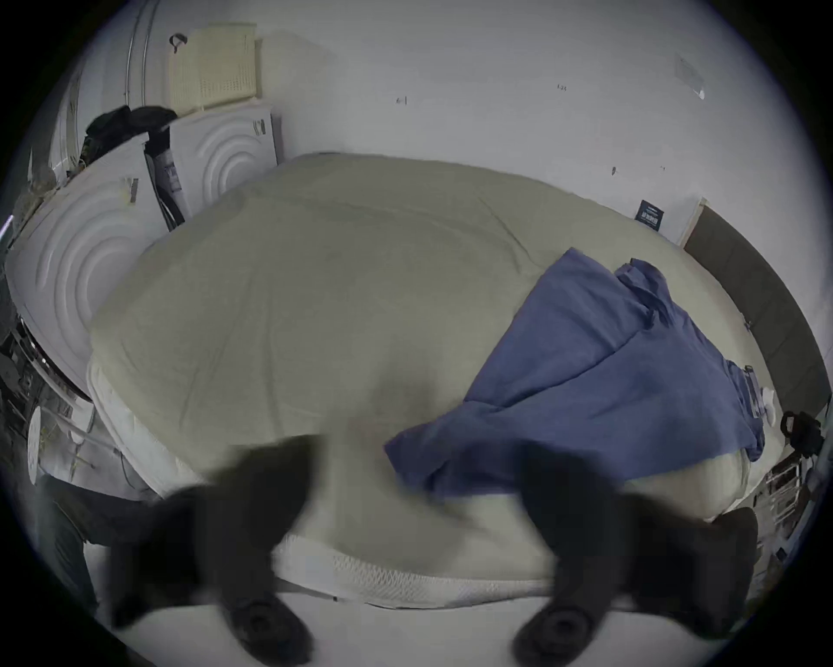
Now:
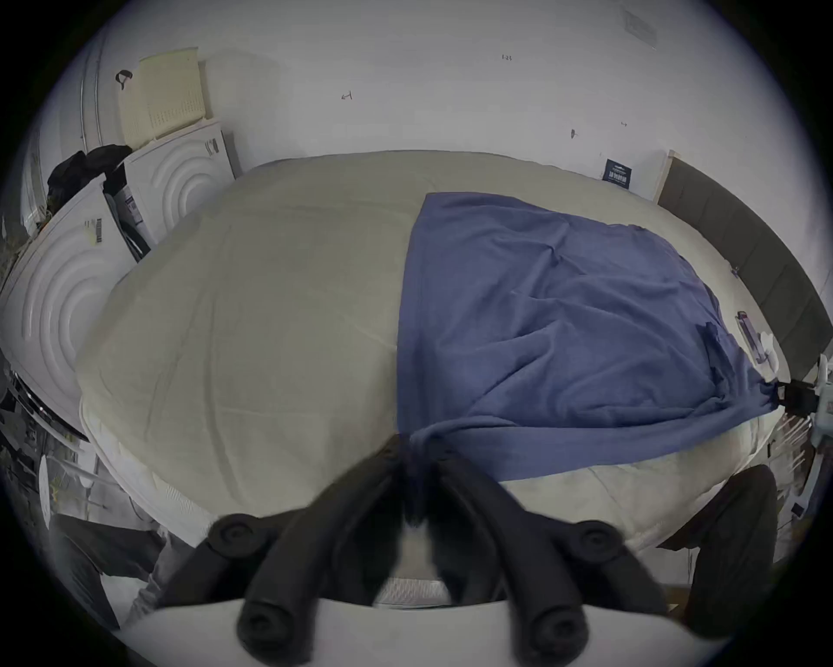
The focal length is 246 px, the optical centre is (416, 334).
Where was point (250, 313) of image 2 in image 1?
[318, 312]
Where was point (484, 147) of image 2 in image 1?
[528, 172]
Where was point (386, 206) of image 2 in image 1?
[449, 223]
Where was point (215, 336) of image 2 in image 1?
[276, 329]
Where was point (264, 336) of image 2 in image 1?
[339, 339]
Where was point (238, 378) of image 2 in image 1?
[309, 378]
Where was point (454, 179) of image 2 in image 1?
[507, 205]
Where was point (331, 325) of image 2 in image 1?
[412, 338]
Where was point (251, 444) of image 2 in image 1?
[327, 449]
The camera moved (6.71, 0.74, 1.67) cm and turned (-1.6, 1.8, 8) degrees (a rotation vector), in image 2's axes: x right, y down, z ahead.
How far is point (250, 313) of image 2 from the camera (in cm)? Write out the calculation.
Same point in image 1: (318, 312)
Lens distortion: too large to triangulate
Depth ≈ 23.1 cm
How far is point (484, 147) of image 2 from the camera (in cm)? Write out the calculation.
Same point in image 1: (528, 172)
Lens distortion: too large to triangulate
Depth ≈ 82.9 cm
